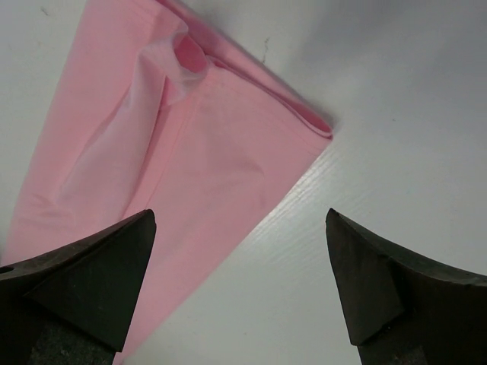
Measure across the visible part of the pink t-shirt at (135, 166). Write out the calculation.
Actual span ≈ 22.5 cm
Edges: (54, 96), (231, 250)
Span in pixels = √((231 − 54)² + (250 − 96)²) = 235 px
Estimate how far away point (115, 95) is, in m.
0.259
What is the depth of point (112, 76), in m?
0.250
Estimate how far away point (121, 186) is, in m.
0.308
